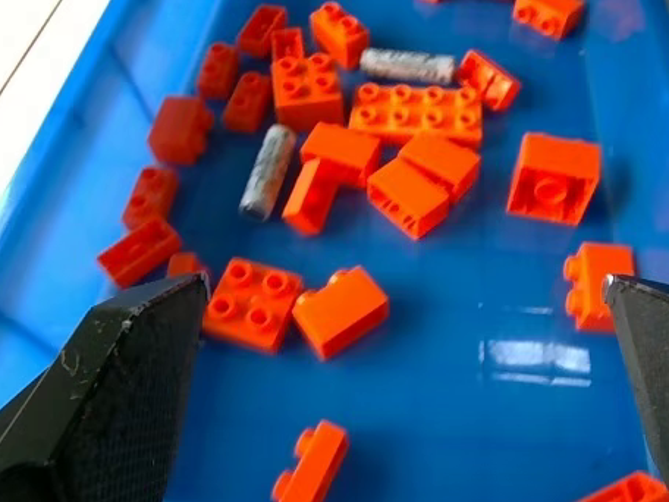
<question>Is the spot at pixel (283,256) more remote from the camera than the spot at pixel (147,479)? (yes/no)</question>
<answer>Yes.</answer>
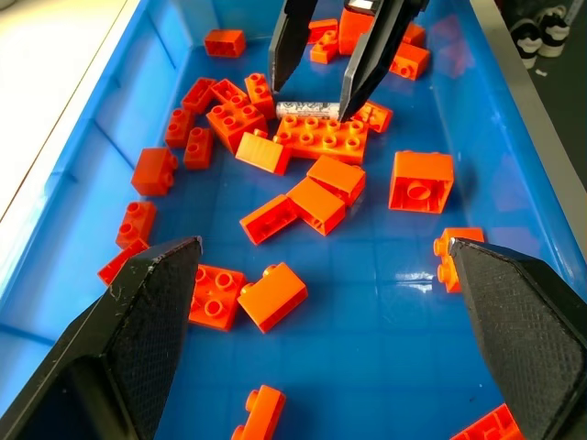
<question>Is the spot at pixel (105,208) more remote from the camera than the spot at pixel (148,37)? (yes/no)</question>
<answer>No.</answer>
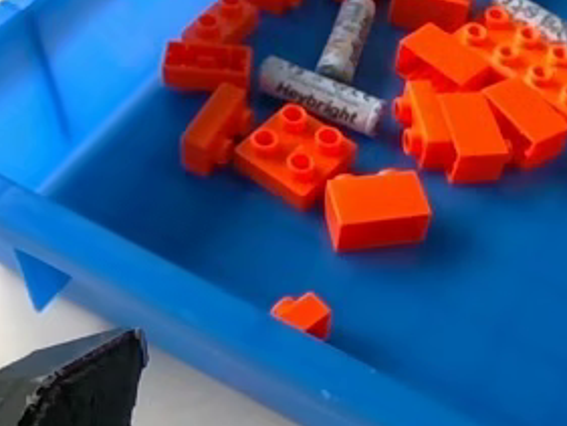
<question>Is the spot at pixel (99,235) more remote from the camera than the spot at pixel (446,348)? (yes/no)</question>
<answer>No.</answer>
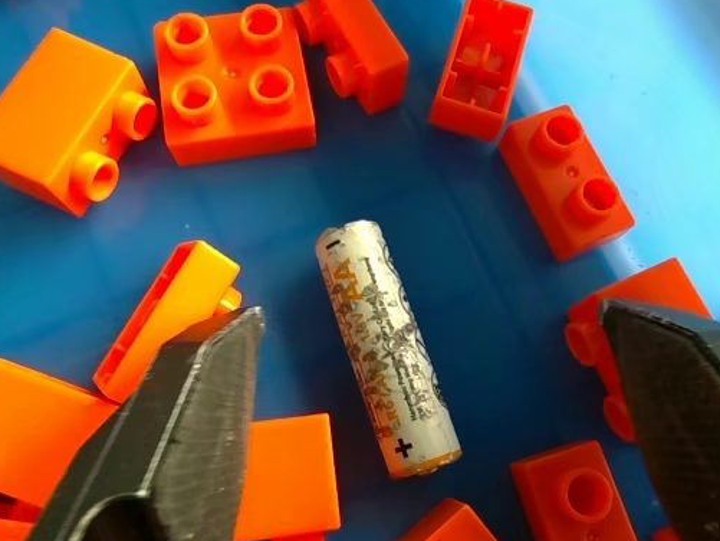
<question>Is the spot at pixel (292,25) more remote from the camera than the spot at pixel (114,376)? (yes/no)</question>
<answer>Yes.</answer>
